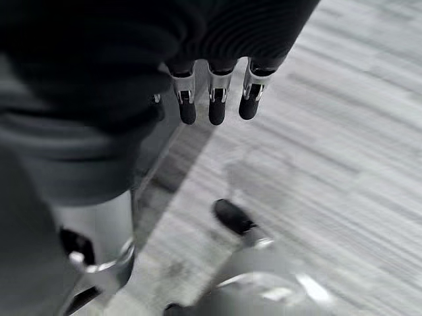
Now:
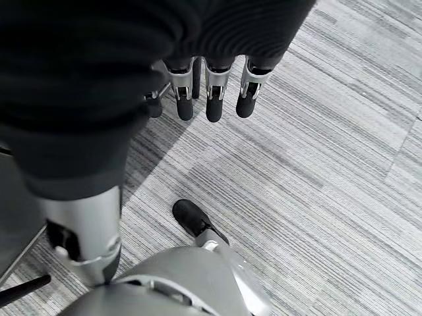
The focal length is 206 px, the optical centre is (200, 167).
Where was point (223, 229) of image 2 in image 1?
[265, 225]
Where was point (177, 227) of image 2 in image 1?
[219, 227]
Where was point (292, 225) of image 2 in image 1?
[334, 215]
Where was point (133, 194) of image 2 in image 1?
[171, 199]
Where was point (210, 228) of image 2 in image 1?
[253, 225]
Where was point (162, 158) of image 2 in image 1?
[195, 162]
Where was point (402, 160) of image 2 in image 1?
out of view
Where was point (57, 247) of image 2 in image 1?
on the gripper
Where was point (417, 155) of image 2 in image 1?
out of view
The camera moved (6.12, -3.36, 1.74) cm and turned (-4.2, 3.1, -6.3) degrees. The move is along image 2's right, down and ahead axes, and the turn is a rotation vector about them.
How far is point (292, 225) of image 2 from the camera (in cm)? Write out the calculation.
Match in image 1: (334, 215)
Lens distortion: small
Without the rotation = (334, 215) rotated by (4.2, -3.1, 6.3) degrees = (312, 211)
Disparity in x = 312 - 292 = 20 px
Pixels from centre = 312 - 200 = 112 px
Depth = (focal length * move right - pixels from centre * move ahead) / disparity = (206 * 6.12 - 112 * 1.74) / 20 = (1260.72 - 194.88) / 20 = 1065.84 / 20 = 53.3 cm
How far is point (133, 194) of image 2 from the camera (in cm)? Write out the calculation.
Match in image 1: (171, 199)
Lens distortion: small
Without the rotation = (171, 199) rotated by (4.2, -3.1, 6.3) degrees = (157, 180)
Disparity in x = 157 - 133 = 24 px
Pixels from centre = 157 - 200 = -43 px
Depth = (focal length * move right - pixels from centre * move ahead) / disparity = (206 * 6.12 - (-43) * 1.74) / 24 = (1260.72 - (-74.82)) / 24 = 1335.54 / 24 = 55.6 cm
